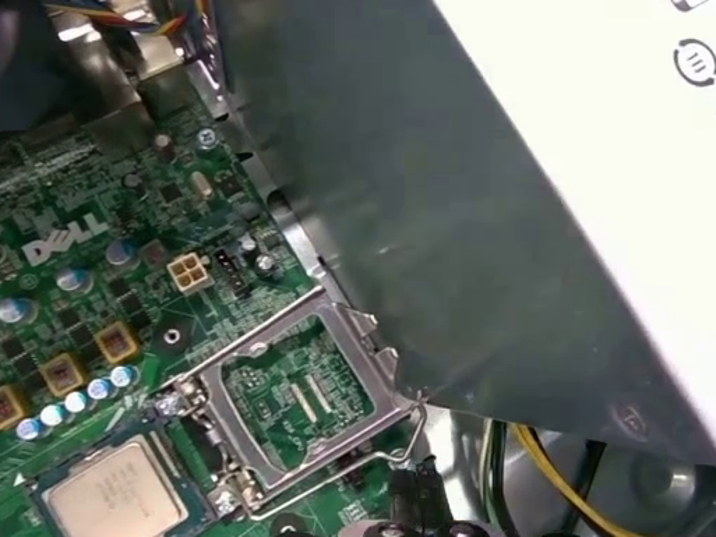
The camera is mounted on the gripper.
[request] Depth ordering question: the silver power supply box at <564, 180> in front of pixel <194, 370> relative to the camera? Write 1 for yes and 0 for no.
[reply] 1
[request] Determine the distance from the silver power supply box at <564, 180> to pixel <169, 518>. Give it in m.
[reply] ~0.164 meters
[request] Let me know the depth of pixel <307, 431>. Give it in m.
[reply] ~0.189 meters
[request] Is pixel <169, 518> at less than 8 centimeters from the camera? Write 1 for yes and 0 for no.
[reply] 0
